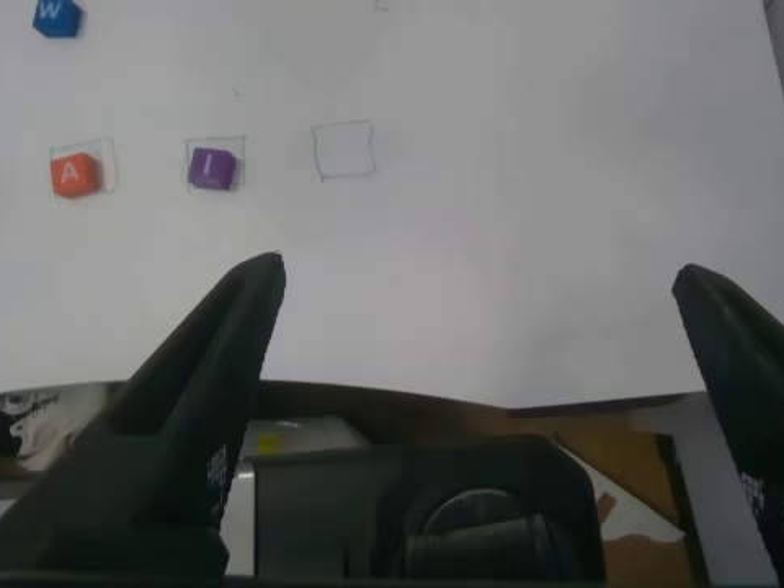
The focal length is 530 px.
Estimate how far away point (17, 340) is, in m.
0.43
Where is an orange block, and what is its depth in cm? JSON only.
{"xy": [75, 178], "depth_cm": 43.4}
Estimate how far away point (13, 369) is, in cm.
42.4
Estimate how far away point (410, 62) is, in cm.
44.7
